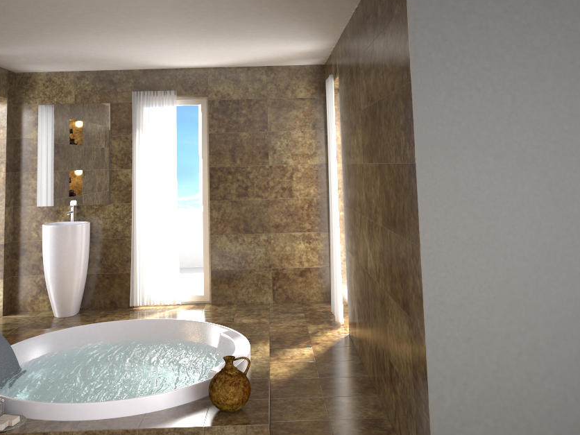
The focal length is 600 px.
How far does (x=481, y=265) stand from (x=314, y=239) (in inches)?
152

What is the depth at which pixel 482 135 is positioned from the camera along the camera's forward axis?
2614 mm

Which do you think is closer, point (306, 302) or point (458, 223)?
point (458, 223)

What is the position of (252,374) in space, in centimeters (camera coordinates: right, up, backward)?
(-24, -97, -405)

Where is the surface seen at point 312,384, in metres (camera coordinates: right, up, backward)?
(0.14, -1.06, -4.22)

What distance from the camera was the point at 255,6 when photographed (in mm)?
3836

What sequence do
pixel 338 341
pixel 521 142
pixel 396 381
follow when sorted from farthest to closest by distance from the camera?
pixel 338 341 → pixel 396 381 → pixel 521 142

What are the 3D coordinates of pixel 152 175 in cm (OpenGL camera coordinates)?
(-145, 44, -633)

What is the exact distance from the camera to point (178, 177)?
72.3ft

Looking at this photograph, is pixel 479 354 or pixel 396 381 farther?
pixel 396 381

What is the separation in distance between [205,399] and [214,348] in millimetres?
1115

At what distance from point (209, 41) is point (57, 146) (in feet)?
7.73

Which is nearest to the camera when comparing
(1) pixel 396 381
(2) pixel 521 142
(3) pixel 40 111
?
(2) pixel 521 142

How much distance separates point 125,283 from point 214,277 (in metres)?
0.93

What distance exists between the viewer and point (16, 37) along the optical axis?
14.8 ft

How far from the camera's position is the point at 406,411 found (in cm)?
316

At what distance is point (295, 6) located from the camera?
3872 mm

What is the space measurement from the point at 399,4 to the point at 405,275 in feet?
4.21

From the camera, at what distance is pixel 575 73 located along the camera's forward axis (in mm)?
2605

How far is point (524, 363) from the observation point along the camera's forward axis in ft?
8.87

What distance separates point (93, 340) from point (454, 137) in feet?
11.5

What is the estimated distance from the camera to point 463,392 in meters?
2.71

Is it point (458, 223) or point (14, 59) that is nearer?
point (458, 223)
